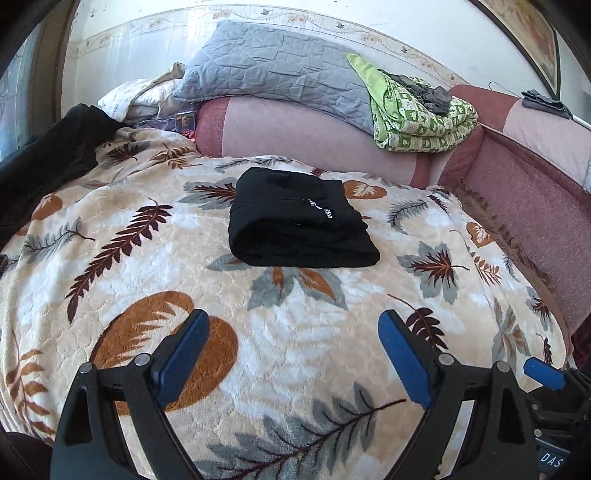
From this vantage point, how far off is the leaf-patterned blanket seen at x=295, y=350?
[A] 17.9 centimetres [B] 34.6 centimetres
A
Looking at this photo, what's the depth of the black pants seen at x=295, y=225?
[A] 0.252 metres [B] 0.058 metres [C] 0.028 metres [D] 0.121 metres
A
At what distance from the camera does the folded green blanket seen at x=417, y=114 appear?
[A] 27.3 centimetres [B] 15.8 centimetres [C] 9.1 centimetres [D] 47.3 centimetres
D
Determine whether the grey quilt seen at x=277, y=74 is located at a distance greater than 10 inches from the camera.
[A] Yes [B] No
A
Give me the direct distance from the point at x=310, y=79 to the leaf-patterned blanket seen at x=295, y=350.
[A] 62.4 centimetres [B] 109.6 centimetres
A
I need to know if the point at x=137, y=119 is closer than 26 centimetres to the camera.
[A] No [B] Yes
A
